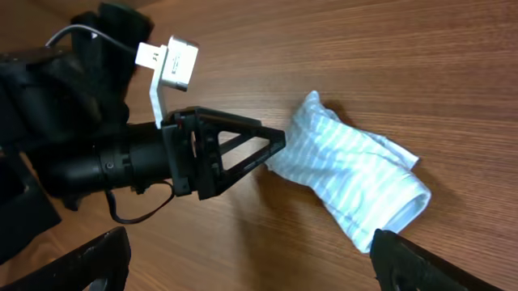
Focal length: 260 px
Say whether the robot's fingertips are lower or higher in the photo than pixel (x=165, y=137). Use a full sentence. The robot's fingertips are lower in the photo.
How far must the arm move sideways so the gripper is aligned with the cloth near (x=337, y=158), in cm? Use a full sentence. The arm's lateral step to align the jaws with the cloth near (x=337, y=158) is 7.8 cm to the right.
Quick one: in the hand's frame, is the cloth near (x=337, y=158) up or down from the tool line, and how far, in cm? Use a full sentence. The up/down move of the end effector in its own frame that lines it up with the cloth near (x=337, y=158) is 4.8 cm down.
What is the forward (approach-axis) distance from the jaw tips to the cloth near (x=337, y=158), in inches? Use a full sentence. The fingertips would draw even with the cloth near (x=337, y=158) after a forward move of 6.2 in.
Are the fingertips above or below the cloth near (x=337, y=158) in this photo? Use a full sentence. The fingertips appear below the cloth near (x=337, y=158) in the photo.
